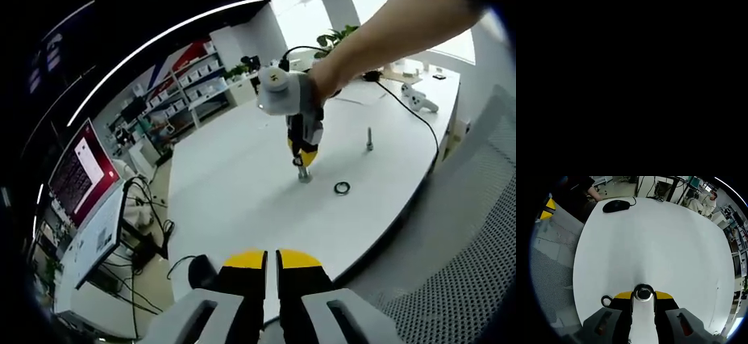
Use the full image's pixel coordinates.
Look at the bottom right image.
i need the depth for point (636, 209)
About 0.251 m.
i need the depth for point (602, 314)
About 0.044 m.
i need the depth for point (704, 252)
About 0.229 m.
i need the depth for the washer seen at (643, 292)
About 0.118 m.
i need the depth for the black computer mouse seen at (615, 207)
About 0.224 m.
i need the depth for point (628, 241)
About 0.204 m.
